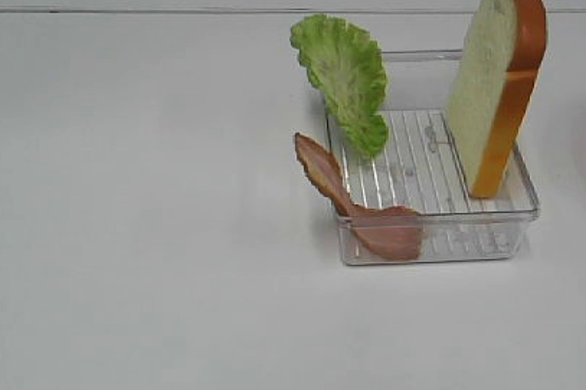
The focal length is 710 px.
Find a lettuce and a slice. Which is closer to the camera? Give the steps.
Lettuce: pixel (339, 53), depth ≈ 55.1 cm
Slice: pixel (506, 38), depth ≈ 45.8 cm
Comparison: 45.8 < 55.1
Closer to the camera: slice
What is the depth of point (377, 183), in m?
0.541
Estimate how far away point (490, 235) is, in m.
0.476
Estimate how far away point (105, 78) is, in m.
0.612
